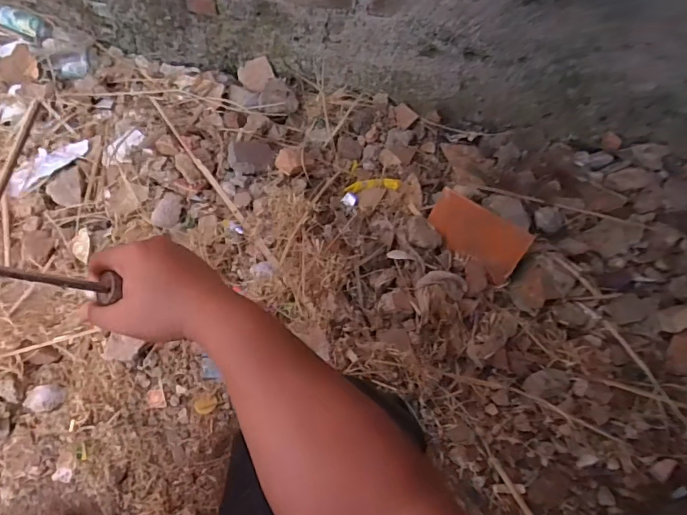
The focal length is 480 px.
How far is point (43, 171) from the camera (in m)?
1.035
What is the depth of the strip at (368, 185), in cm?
108.0
